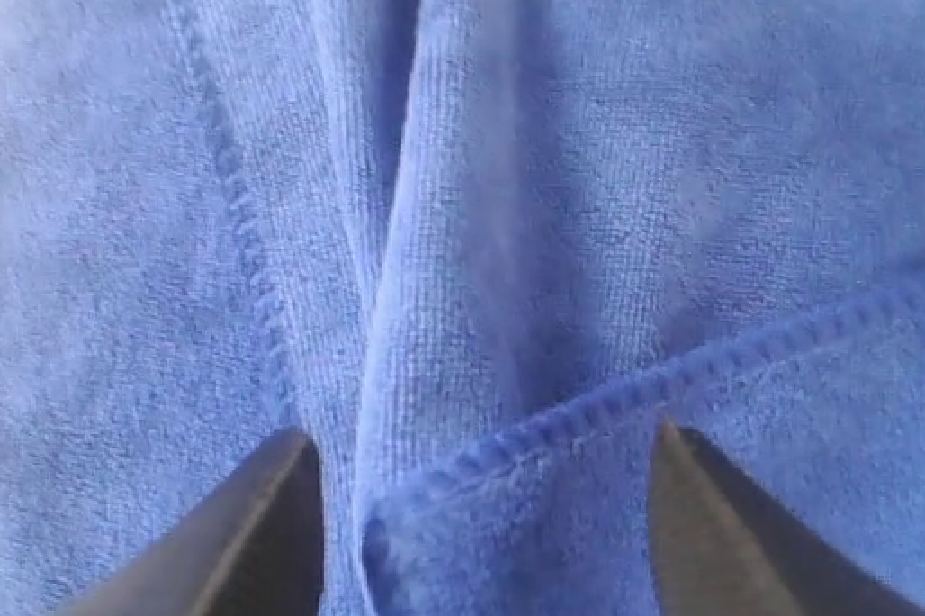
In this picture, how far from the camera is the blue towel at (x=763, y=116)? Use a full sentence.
The depth of the blue towel at (x=763, y=116) is 0.166 m.

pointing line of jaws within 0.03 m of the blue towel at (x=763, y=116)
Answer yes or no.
No.

